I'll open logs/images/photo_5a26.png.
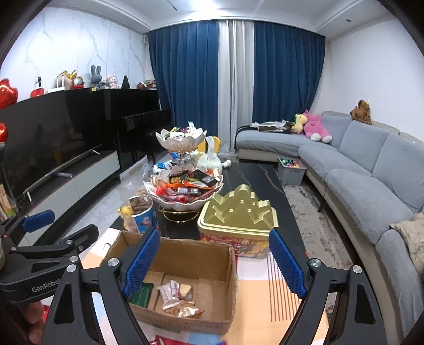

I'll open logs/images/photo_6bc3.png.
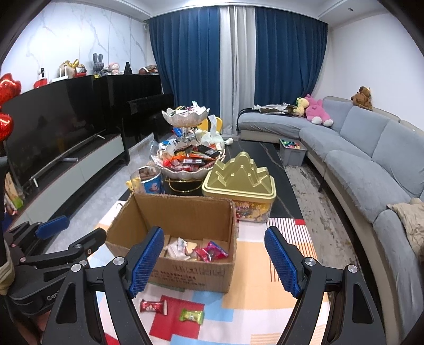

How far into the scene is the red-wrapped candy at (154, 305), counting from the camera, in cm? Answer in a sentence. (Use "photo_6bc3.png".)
The distance between the lens and the red-wrapped candy at (154, 305) is 24.4 centimeters.
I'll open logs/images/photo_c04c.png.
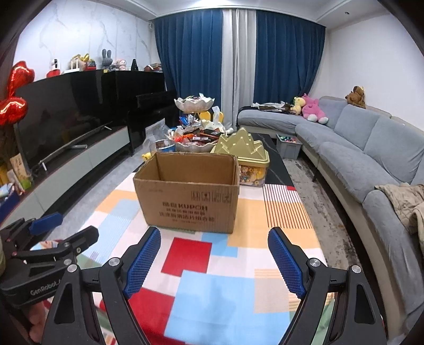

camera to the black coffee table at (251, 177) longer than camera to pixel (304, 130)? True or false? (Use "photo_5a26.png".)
false
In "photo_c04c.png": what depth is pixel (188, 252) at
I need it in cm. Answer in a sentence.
Pixel (188, 252) has a depth from the camera of 34.7 centimeters.
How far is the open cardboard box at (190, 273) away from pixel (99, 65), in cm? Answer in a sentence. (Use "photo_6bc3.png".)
The real-world distance between the open cardboard box at (190, 273) and pixel (99, 65) is approximately 216.1 centimeters.
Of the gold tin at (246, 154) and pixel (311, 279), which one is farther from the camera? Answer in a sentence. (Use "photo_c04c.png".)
Ranking pixel (311, 279) and the gold tin at (246, 154) by depth, the farther comes out as the gold tin at (246, 154).
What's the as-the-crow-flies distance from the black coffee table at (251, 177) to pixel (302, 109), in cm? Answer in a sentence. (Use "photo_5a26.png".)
A straight line from the black coffee table at (251, 177) to pixel (302, 109) would be 213.5 centimeters long.
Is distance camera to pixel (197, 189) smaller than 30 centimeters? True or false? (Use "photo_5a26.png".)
false
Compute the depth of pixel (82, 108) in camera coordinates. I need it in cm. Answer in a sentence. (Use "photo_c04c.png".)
The distance between the lens and pixel (82, 108) is 113.8 centimeters.
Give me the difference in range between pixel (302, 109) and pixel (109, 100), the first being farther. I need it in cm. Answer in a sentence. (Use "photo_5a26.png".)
How much farther pixel (302, 109) is than pixel (109, 100) from the camera: 79.1 centimeters.
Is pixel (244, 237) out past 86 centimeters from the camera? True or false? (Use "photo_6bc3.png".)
false
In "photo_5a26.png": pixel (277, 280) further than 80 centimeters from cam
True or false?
false
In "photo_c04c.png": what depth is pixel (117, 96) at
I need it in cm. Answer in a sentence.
Measured from the camera, pixel (117, 96) is 148.1 centimeters away.
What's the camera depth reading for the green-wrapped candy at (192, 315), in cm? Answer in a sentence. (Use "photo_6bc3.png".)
The green-wrapped candy at (192, 315) appears at a camera distance of 23.7 centimeters.
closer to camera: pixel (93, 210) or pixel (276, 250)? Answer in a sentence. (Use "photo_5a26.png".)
The nearer to the camera, of pixel (93, 210) and pixel (276, 250), is pixel (276, 250).
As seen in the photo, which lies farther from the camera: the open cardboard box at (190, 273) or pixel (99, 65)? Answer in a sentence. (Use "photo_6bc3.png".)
Looking at the open cardboard box at (190, 273) and pixel (99, 65), the one further back is pixel (99, 65).
